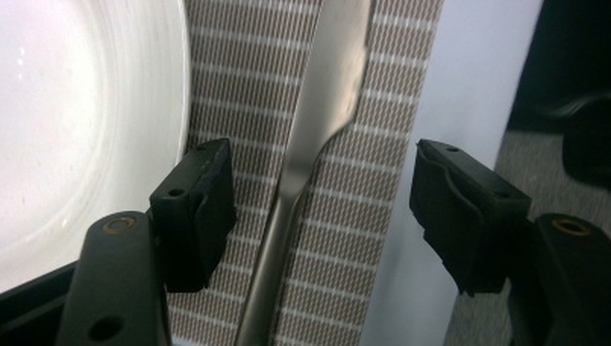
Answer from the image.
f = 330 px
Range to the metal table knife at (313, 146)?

12.5cm

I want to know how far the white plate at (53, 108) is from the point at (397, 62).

13.8cm

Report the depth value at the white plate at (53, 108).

13.3cm

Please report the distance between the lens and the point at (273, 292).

13.5cm

